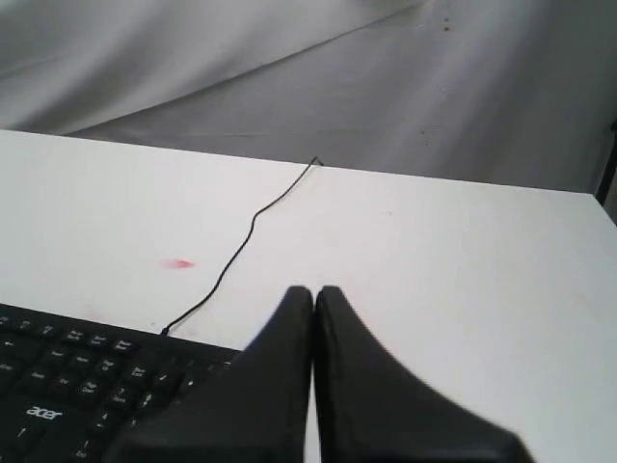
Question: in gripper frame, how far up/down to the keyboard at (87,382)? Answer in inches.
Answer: Down by 5.3 inches

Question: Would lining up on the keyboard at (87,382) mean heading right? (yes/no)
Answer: No

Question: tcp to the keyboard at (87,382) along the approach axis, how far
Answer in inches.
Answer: 5.9 inches

